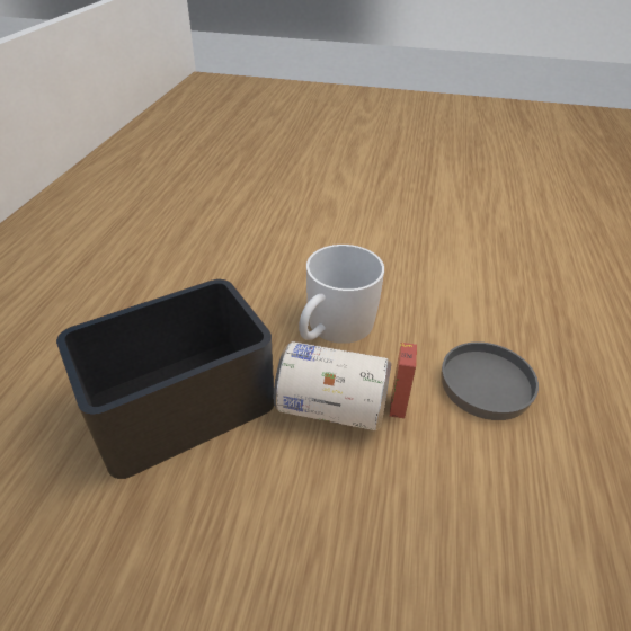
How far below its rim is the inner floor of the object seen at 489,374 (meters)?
roughly 0.013 m
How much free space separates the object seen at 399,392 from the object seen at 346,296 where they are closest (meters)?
roughly 0.085 m
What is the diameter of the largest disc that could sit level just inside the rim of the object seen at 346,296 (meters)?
roughly 0.086 m
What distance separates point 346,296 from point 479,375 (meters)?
roughly 0.179 m
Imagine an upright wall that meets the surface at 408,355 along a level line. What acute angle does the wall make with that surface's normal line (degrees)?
roughly 0°
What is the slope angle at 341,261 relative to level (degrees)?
roughly 89°
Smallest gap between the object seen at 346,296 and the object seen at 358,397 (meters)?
roughly 0.026 m
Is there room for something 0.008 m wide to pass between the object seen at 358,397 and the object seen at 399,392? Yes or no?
no
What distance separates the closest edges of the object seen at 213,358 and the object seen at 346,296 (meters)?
roughly 0.055 m
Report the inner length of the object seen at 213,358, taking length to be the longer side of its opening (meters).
roughly 0.165 m
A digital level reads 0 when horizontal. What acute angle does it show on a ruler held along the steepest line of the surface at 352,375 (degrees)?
roughly 21°
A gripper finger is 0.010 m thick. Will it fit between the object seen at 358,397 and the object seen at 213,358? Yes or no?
no
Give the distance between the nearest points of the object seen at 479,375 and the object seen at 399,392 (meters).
roughly 0.043 m
